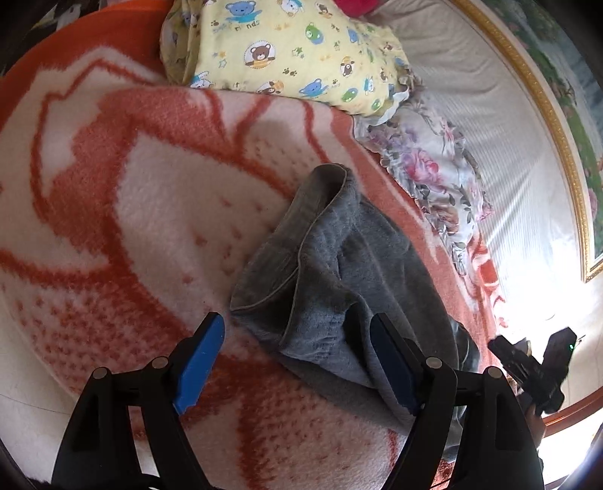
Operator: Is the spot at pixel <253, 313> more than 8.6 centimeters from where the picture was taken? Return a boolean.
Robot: true
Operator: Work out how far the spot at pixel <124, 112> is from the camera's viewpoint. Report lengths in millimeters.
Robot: about 125 millimeters
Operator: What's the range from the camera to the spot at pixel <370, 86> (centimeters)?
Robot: about 27.5 centimeters
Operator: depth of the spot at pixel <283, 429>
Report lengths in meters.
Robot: about 0.131 meters
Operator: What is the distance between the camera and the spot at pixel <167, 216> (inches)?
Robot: about 5.4 inches
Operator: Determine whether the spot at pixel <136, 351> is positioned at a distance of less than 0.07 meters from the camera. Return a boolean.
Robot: false
